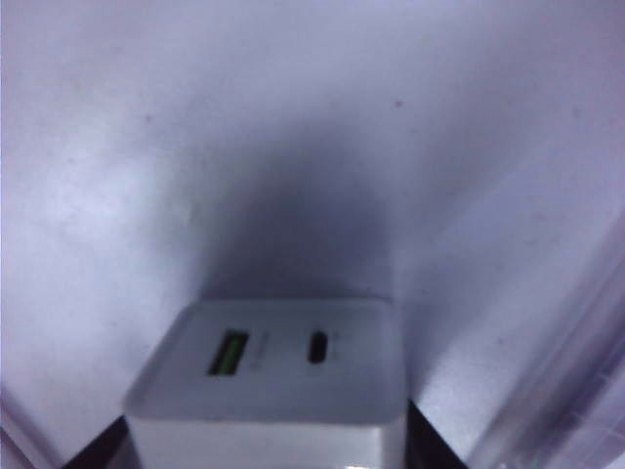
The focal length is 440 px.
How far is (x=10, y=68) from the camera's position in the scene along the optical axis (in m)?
0.081

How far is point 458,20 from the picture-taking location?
0.071m

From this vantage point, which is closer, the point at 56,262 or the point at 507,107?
the point at 507,107

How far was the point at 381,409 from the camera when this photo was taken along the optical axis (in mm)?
66

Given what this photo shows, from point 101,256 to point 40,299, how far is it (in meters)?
0.021

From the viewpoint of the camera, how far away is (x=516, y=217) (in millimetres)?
83

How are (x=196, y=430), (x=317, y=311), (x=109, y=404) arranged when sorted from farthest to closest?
(x=109, y=404) → (x=317, y=311) → (x=196, y=430)

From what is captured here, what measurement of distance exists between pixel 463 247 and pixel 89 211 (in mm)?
76

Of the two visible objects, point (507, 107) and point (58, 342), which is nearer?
point (507, 107)

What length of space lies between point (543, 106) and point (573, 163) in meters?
0.012

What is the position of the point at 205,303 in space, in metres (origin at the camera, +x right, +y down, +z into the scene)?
(-0.024, 0.015, 0.097)

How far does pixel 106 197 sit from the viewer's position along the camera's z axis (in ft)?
0.294

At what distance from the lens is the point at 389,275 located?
3.56 inches

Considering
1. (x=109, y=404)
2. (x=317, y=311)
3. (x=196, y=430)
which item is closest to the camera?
(x=196, y=430)

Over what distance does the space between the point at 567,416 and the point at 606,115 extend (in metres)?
0.066

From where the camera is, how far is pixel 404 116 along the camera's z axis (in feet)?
0.253

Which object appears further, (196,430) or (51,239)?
(51,239)

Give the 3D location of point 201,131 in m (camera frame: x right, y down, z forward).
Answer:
(-0.021, -0.019, 0.082)

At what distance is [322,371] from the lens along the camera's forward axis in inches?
2.84

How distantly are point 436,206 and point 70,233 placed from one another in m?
0.075

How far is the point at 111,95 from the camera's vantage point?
3.18 inches

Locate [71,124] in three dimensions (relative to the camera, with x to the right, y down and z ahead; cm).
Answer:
(-4.6, -2.0, 8.4)

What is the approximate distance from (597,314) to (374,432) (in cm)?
5.5
